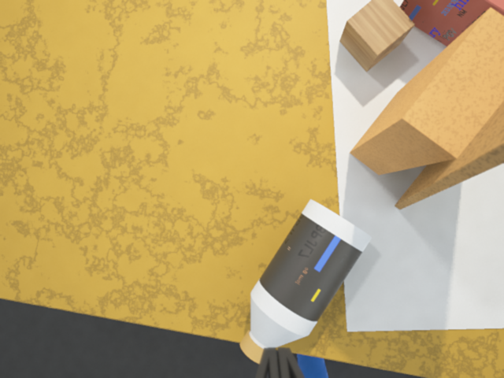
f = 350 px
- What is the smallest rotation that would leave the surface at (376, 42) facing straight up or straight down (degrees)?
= 0
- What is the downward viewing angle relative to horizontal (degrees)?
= 85
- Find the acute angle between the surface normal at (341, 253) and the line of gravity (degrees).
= 22
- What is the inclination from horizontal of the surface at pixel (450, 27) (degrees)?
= 90
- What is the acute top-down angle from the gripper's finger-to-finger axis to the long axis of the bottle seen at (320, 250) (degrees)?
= 58
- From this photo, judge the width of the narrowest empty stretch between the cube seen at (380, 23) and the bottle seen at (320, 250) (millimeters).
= 139
